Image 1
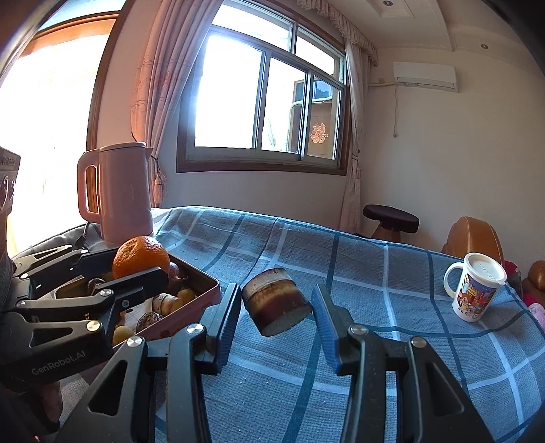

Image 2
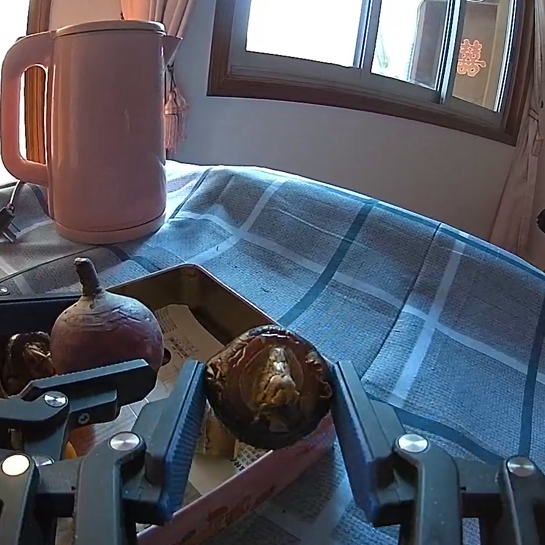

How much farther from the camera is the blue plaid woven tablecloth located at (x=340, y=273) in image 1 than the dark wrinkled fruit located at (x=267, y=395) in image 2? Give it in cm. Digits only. 24.9
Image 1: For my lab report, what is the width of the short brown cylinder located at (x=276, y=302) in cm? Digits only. 3.1
